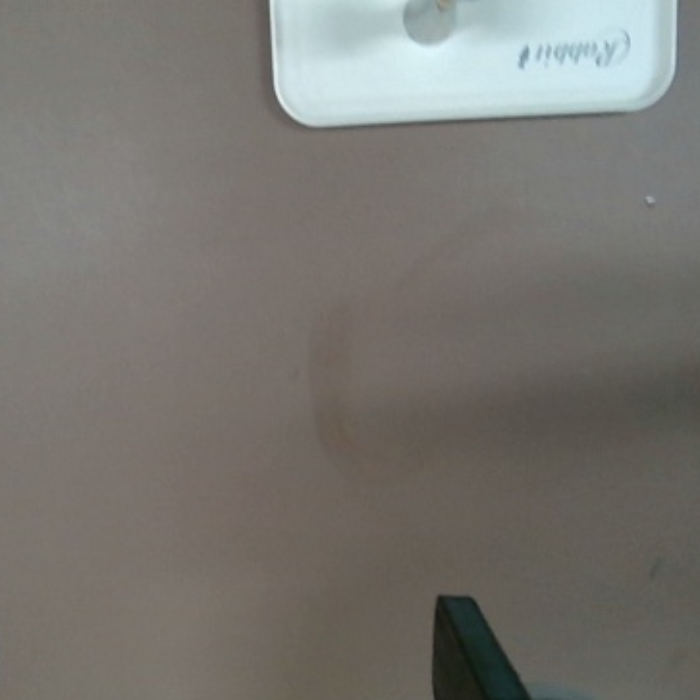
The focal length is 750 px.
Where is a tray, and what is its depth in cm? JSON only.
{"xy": [564, 80], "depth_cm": 57.7}
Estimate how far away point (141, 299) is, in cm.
59.9
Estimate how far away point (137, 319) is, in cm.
60.1
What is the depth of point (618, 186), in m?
0.592
